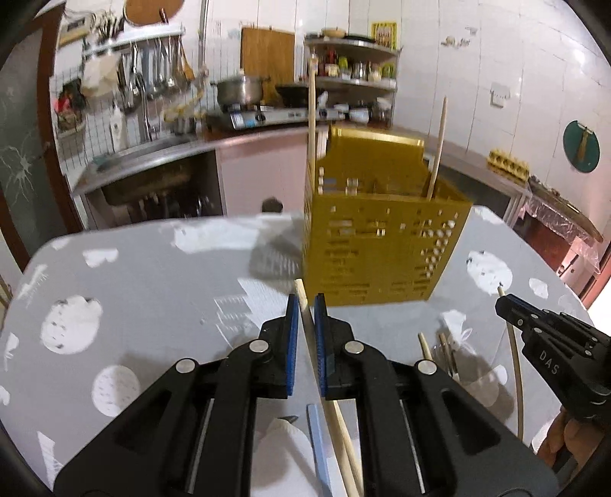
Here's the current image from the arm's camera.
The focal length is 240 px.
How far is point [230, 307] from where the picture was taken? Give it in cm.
approx. 23.1 centimeters
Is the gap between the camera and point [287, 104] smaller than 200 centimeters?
yes
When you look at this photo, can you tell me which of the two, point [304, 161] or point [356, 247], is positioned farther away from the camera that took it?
point [304, 161]
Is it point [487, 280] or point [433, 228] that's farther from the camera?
point [487, 280]
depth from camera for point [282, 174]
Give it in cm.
approx. 123.4 centimeters
